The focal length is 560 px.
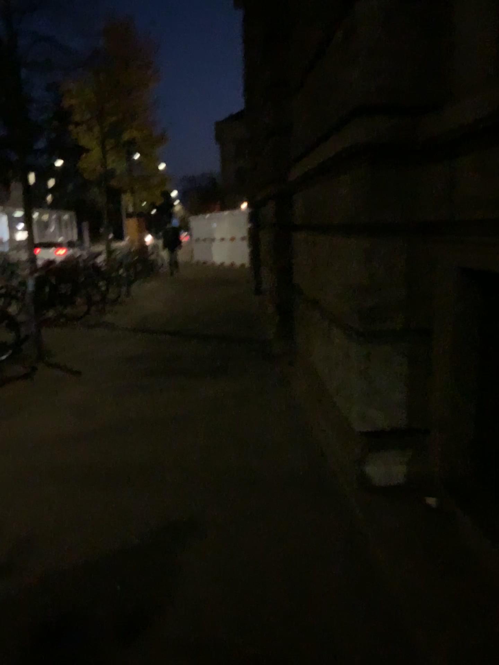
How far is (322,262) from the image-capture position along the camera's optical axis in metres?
3.18

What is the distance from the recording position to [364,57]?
2.47 m

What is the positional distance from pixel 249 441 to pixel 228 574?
1.35m

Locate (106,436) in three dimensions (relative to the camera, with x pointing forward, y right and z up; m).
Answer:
(3.76, -0.96, -0.75)

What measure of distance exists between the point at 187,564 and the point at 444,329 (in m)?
1.52

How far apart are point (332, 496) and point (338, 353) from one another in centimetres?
74

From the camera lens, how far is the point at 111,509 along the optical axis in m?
2.76

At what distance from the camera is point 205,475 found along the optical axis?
308 cm

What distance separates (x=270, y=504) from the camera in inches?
107

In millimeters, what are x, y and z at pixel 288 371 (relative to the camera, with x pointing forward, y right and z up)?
(4918, 353, -409)

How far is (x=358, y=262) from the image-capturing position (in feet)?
8.84

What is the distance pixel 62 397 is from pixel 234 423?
67.4 inches

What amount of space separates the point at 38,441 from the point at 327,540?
2217 millimetres

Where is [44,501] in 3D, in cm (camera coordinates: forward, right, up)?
(290, -106, -92)

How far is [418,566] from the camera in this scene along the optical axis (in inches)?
83.7

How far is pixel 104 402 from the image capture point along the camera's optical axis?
178 inches

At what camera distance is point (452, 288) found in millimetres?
2496
